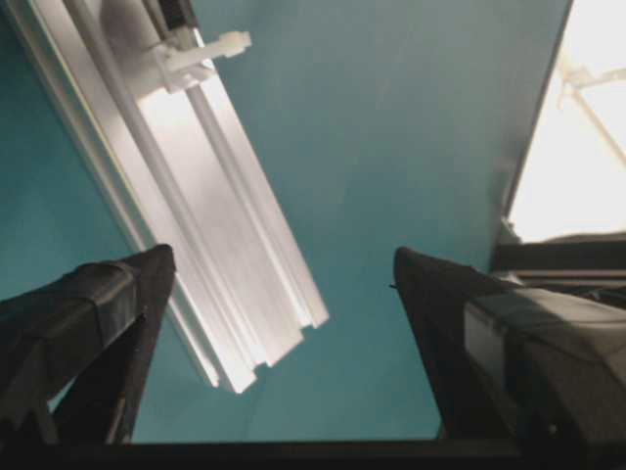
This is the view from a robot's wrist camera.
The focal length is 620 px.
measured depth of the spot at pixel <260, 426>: 30.1 cm
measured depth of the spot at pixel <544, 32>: 48.5 cm
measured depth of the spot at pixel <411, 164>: 38.0 cm
